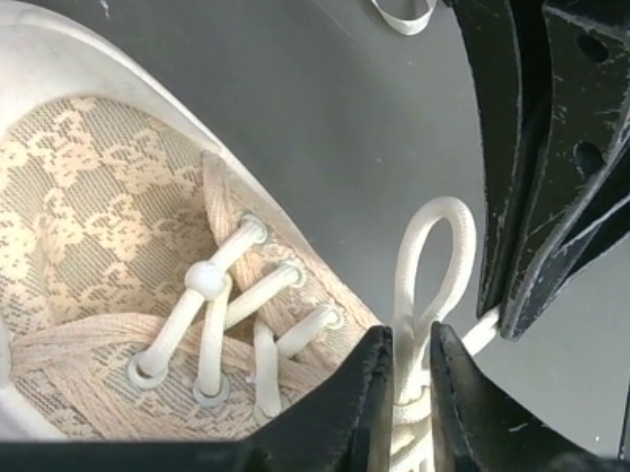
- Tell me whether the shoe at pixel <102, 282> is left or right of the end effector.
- left
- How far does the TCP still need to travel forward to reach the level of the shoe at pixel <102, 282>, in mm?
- roughly 13 mm
